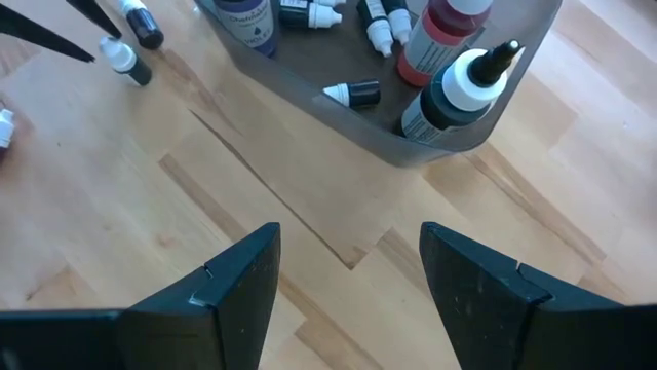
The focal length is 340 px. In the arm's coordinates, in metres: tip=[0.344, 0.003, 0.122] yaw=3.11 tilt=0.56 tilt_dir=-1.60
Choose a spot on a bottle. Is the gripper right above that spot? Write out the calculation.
Bottle: pixel (450, 104)
Spot straight below the gripper: (342, 247)
Gap right in the picture ~ 0.055 m
Gap up in the picture ~ 0.074 m
Picture right, in the arm's axes = (cos(yaw), sin(yaw)) = (cos(3.11), sin(3.11)) = (-1.000, 0.032)
Picture up, in the arm's axes = (-sin(yaw), cos(yaw)) = (-0.032, -1.000)
Move = gap right * picture right + gap up * picture up = 0.055 * (-1.000, 0.032) + 0.074 * (-0.032, -1.000) = (-0.057, -0.072) m
New position = tip + move = (0.344, 0.003) + (-0.057, -0.072) = (0.287, -0.069) m
Distance to move = sqrt((-0.057)**2 + (-0.072)**2) = 0.092 m
Lined up (within 0.02 m)? 0.092 >= 0.02, so no
